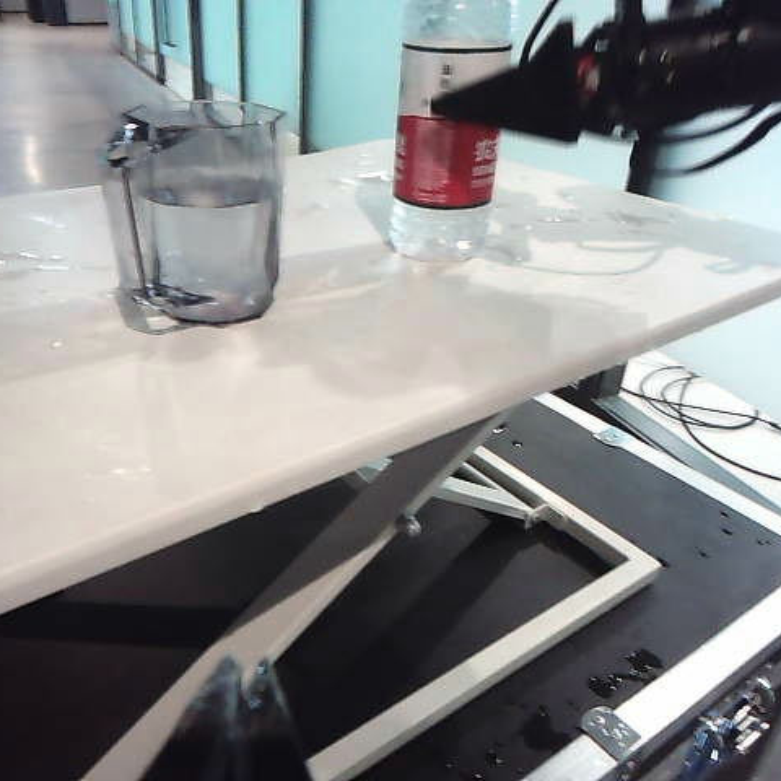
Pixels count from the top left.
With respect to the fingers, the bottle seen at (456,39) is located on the right.
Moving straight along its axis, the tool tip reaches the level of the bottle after 39.5 cm.
